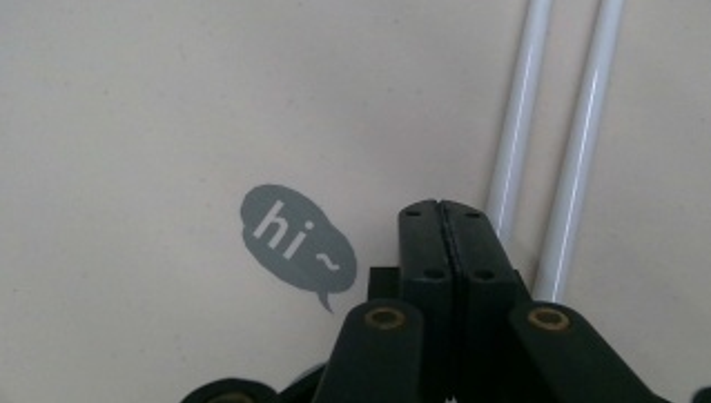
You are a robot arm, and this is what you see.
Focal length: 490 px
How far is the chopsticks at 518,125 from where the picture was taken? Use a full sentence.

As far as I can tell, the chopsticks at 518,125 are 116 mm from the camera.

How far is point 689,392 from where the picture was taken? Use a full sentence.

As far as I can tell, point 689,392 is 99 mm from the camera.

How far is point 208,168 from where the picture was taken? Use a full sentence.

As far as I can tell, point 208,168 is 120 mm from the camera.

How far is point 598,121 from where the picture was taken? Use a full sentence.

As far as I can tell, point 598,121 is 113 mm from the camera.

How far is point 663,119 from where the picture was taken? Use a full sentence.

As far as I can tell, point 663,119 is 113 mm from the camera.

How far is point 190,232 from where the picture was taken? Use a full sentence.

As far as I can tell, point 190,232 is 117 mm from the camera.

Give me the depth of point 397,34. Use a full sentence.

In this image, the depth of point 397,34 is roughly 124 mm.

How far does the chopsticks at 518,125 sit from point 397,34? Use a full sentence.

Taking depth into account, point 397,34 and the chopsticks at 518,125 are 38 mm apart.

